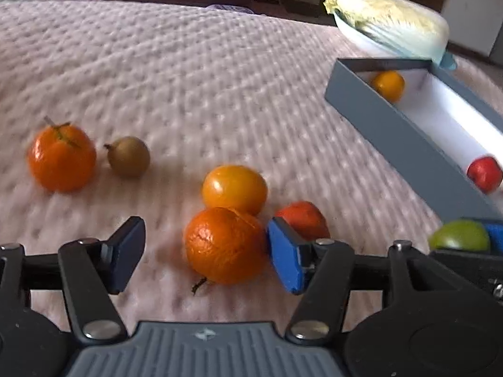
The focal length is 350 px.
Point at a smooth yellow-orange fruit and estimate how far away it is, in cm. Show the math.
Pixel: (234, 189)
Endpoints: (203, 182), (267, 194)
Size in the image = √((267 − 203)² + (194 − 182)²) = 65 px
Physical size ≈ 3.5 cm
Depth = focal length × physical size / size in the image = 350 × 3.5 / 65 = 18.8 cm
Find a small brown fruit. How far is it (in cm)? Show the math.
Pixel: (128, 155)
Endpoints: (123, 137), (134, 178)
Size in the image = √((134 − 123)² + (178 − 137)²) = 42 px
Physical size ≈ 2.5 cm
Depth = focal length × physical size / size in the image = 350 × 2.5 / 42 = 20.8 cm
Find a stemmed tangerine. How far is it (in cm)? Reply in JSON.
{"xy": [61, 158], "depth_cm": 17.6}
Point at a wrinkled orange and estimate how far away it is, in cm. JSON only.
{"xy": [226, 244], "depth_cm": 14.7}
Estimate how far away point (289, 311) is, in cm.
15.3
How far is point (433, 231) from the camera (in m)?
0.204
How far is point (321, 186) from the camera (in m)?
0.225
